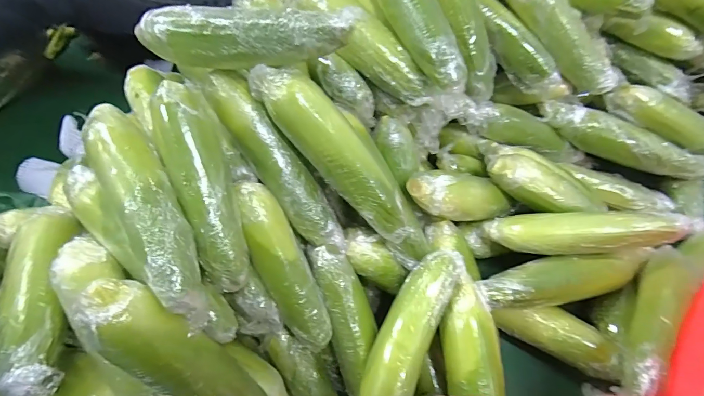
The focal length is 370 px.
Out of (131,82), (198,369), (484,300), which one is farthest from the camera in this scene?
(131,82)

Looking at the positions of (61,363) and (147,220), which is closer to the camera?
(147,220)

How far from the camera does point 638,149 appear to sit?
527mm

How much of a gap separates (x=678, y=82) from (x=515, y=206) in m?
0.342

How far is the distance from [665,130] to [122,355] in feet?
2.339

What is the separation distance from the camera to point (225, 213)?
350 millimetres

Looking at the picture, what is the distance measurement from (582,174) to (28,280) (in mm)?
686

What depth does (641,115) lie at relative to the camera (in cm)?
53.0

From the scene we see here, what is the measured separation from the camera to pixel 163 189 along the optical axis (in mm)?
333

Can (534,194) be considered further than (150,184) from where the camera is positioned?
Yes

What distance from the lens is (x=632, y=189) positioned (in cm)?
54.8

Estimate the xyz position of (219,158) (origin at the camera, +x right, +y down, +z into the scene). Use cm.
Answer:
(-12.6, -3.7, 35.2)

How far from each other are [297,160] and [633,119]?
0.495m

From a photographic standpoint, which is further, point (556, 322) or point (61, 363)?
point (556, 322)

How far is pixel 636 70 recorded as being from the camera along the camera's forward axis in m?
0.597

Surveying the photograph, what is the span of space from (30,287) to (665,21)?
860 mm

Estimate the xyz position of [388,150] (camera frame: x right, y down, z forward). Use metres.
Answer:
(0.046, -0.059, 0.461)

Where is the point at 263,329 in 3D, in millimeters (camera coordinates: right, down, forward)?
(-101, 152, 426)

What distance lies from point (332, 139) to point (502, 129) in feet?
1.006

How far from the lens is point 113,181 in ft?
1.090

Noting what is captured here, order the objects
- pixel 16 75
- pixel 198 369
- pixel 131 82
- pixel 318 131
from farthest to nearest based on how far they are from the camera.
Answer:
pixel 16 75 → pixel 131 82 → pixel 318 131 → pixel 198 369

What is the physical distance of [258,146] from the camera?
38.8 centimetres

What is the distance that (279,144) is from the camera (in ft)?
1.272
